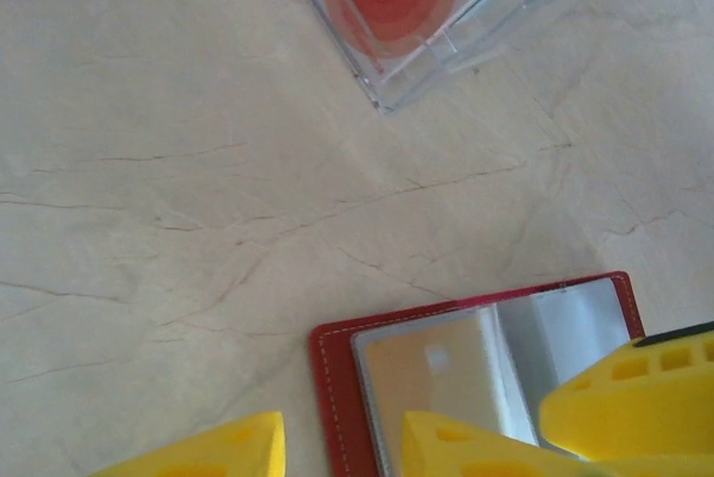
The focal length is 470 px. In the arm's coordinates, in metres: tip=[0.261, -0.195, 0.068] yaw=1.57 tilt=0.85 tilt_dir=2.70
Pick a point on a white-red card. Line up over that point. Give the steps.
White-red card: pixel (393, 2)
Where the gripper would land: (264, 425)
Gap right in the image ≈ 0.030 m
Gap up in the image ≈ 0.139 m
Image right, in the arm's axes = (cos(yaw), sin(yaw)) = (cos(1.57), sin(1.57)) = (0.001, 1.000)
Image up, in the arm's axes = (-sin(yaw), cos(yaw)) = (-1.000, 0.001)
Move = gap right * image right + gap up * image up = 0.030 * (0.001, 1.000) + 0.139 * (-1.000, 0.001) = (-0.139, 0.030) m
Goal = tip + move = (0.261, -0.195) + (-0.139, 0.030) = (0.122, -0.165) m
Length of the move = sqrt((-0.139)^2 + 0.030^2) = 0.142 m
Already lined up (within 0.02 m)? 0.142 >= 0.02, so no
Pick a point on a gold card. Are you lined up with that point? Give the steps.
Gold card: pixel (435, 371)
Where the gripper would land: (264, 425)
Gap right in the image ≈ 0.062 m
Gap up in the image ≈ 0.017 m
Image right, in the arm's axes = (cos(yaw), sin(yaw)) = (cos(1.57), sin(1.57)) = (0.001, 1.000)
Image up, in the arm's axes = (-sin(yaw), cos(yaw)) = (-1.000, 0.001)
Move = gap right * image right + gap up * image up = 0.062 * (0.001, 1.000) + 0.017 * (-1.000, 0.001) = (-0.017, 0.062) m
Goal = tip + move = (0.261, -0.195) + (-0.017, 0.062) = (0.244, -0.133) m
Length of the move = sqrt((-0.017)^2 + 0.062^2) = 0.064 m
Lined up (within 0.02 m)? 0.064 >= 0.02, so no
